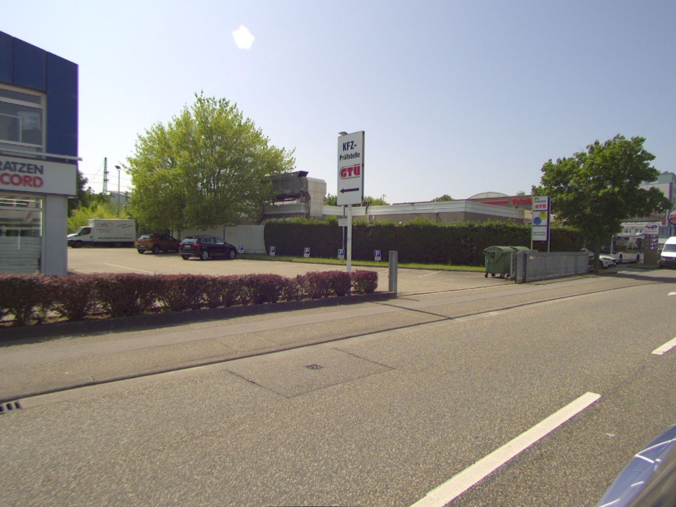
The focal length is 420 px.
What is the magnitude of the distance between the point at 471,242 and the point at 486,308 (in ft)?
56.2

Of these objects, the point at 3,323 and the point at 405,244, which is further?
the point at 405,244

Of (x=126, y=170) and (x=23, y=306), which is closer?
(x=23, y=306)

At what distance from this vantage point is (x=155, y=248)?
31.8 meters

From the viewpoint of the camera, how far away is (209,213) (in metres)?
31.2

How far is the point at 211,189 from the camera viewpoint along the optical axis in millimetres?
32540

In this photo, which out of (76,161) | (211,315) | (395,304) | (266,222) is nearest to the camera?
(211,315)

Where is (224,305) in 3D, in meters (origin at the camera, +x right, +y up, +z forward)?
(-2.36, -1.04, 8.56)

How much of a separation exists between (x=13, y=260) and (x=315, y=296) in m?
9.11

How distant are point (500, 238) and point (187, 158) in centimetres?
2279

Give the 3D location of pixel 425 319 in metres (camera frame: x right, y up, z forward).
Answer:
(1.82, -1.32, 8.94)

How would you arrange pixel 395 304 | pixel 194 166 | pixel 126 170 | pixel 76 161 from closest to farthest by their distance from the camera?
1. pixel 395 304
2. pixel 76 161
3. pixel 194 166
4. pixel 126 170

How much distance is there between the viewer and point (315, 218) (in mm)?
31080

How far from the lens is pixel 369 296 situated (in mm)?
10954

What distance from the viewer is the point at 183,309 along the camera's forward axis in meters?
7.88

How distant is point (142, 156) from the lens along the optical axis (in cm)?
3508

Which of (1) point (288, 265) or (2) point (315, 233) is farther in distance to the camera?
(2) point (315, 233)

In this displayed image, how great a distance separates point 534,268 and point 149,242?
26199 millimetres

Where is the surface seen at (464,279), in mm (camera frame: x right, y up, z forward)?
(5453, -1070, 18578)

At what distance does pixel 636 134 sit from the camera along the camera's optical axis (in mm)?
25897

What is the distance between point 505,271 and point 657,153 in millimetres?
13805

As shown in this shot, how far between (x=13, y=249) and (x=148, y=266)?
902cm

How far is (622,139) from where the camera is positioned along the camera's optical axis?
2482 cm
